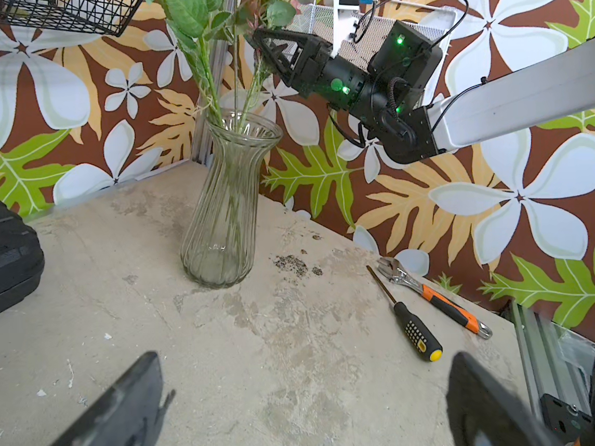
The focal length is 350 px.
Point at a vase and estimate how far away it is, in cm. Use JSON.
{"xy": [220, 238], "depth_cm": 45.8}
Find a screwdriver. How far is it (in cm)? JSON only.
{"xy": [417, 333], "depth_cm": 48.2}
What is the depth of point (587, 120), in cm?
53.9
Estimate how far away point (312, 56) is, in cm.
43.2
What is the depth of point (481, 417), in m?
0.078
